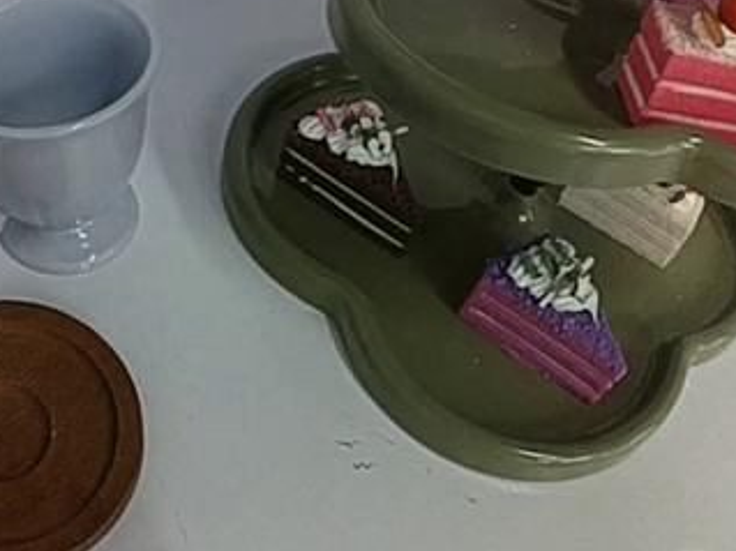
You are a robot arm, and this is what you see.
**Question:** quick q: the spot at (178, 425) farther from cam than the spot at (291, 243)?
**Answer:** No

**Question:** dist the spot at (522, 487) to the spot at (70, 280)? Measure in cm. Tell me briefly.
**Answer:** The distance is about 20.5 cm.

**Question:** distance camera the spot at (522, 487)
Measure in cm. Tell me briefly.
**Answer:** I'd say 30.3 cm.

